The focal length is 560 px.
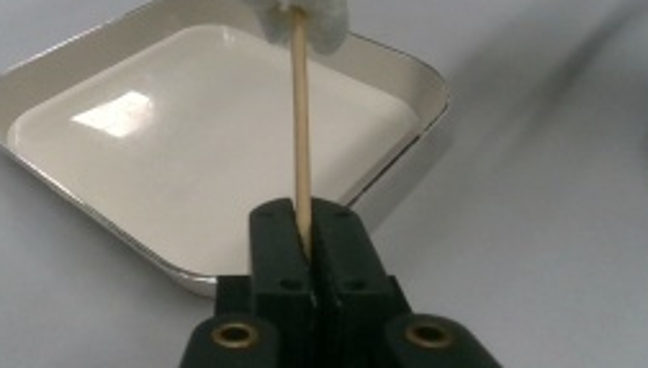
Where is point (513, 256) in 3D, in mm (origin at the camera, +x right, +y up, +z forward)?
(63, -25, 200)

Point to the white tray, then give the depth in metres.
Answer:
[83, 70], 0.242 metres

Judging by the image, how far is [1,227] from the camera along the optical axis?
17.9 centimetres

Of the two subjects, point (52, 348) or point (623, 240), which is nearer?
point (52, 348)

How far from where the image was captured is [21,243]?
0.176 metres

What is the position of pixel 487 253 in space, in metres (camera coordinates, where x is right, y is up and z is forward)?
(0.055, -0.024, 0.199)

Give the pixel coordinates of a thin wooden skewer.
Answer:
(302, 147)

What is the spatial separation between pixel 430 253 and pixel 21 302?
0.134 metres

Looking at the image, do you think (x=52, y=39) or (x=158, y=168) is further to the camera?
(x=52, y=39)

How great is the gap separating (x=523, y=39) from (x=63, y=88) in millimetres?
235

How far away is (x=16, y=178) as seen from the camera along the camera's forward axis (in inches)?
7.80

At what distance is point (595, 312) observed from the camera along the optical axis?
18.6 cm

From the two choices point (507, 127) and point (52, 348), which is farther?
point (507, 127)

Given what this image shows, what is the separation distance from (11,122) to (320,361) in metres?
0.190

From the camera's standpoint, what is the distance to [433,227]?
0.675ft

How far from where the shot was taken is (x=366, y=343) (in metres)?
0.076

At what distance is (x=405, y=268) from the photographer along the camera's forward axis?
0.621 ft

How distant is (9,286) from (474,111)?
0.203 m

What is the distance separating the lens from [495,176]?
230 mm
